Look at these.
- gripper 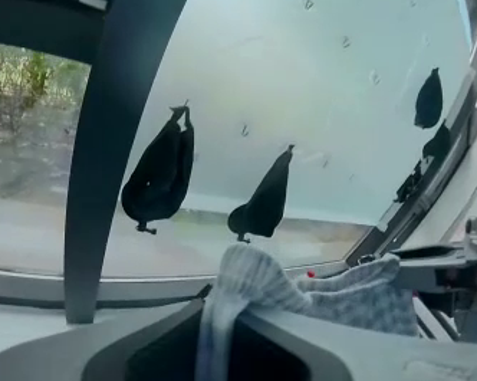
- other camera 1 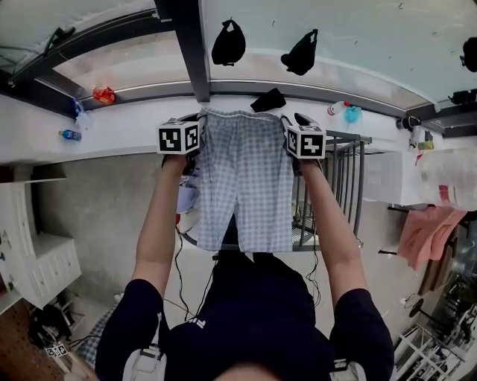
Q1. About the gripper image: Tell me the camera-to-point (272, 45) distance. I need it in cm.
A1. 39.3

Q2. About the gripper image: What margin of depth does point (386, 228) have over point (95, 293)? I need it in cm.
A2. 94.9

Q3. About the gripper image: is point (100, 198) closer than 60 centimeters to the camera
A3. Yes.

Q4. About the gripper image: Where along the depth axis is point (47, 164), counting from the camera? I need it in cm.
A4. 28.9

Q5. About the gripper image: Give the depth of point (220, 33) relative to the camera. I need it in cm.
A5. 33.8

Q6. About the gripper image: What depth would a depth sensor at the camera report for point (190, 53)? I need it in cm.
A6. 33.5

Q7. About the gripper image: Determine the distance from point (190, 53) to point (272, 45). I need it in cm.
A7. 17.0

